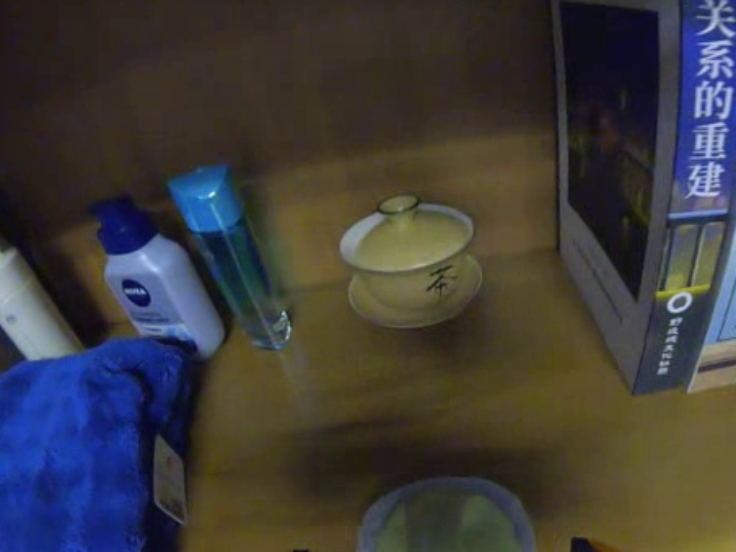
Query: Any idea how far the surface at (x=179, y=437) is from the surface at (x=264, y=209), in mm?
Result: 193
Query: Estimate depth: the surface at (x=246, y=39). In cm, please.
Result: 31
